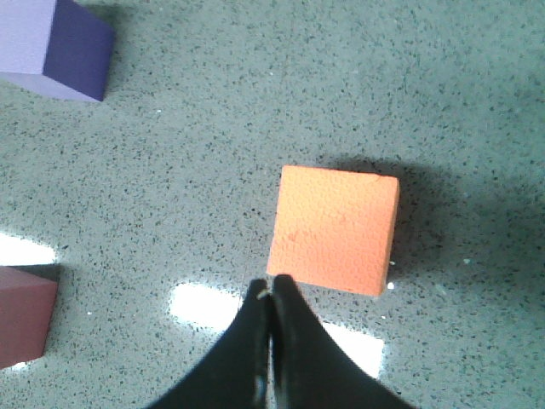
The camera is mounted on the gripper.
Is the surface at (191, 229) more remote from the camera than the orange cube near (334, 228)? yes
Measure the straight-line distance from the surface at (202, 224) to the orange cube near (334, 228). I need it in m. 0.122 metres
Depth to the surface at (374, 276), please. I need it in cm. 20.3 centimetres
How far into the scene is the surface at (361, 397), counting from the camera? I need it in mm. 62 millimetres
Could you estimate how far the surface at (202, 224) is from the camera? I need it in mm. 304 millimetres
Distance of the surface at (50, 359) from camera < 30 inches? yes
